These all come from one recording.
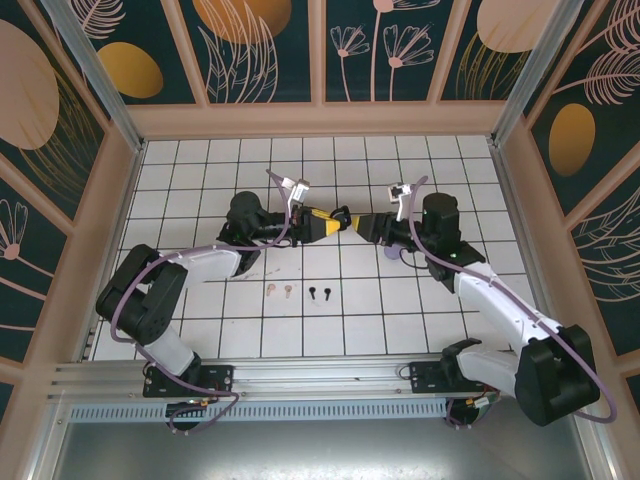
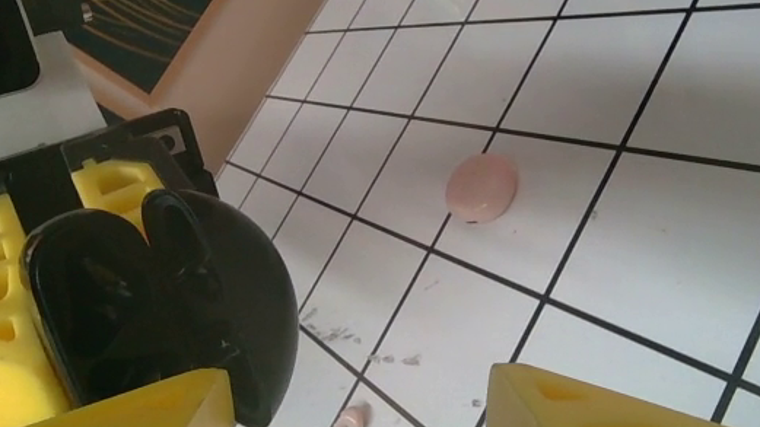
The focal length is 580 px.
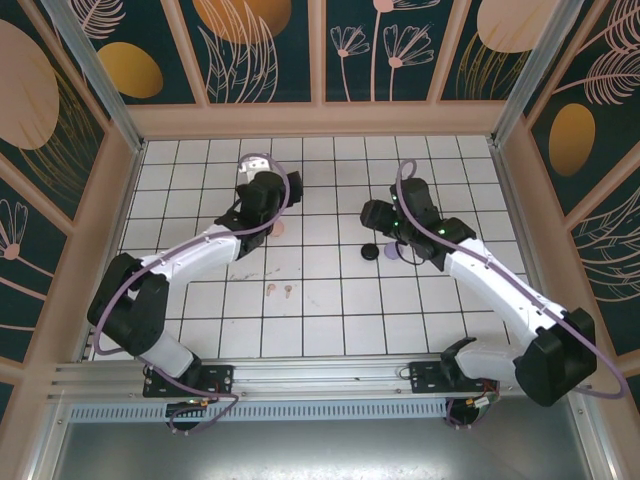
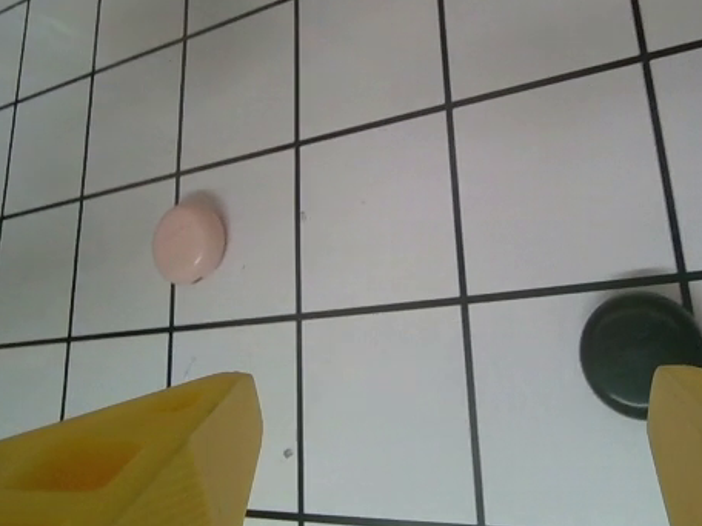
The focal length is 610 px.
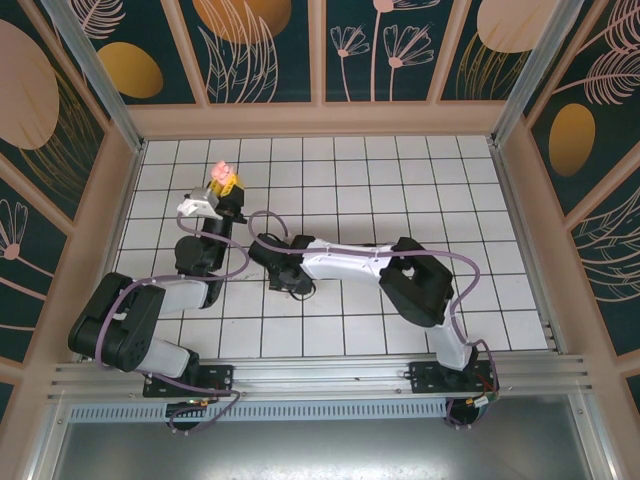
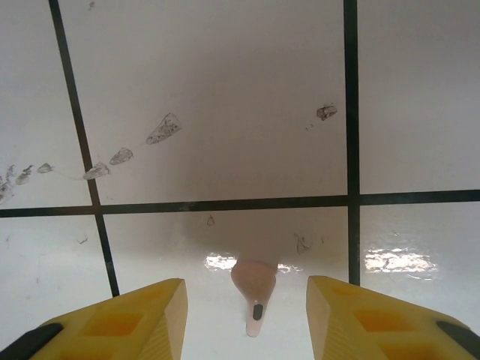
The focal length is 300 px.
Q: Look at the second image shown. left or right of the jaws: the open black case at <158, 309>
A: To grasp the open black case at <158, 309>, the jaws have to slide left.
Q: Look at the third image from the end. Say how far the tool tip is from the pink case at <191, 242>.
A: The pink case at <191, 242> is located 31 cm from the end effector's fingertips.
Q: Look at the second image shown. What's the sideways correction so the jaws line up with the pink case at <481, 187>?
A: The left/right displacement of the pink case at <481, 187> relative to the tool tip is 9 cm to the right.
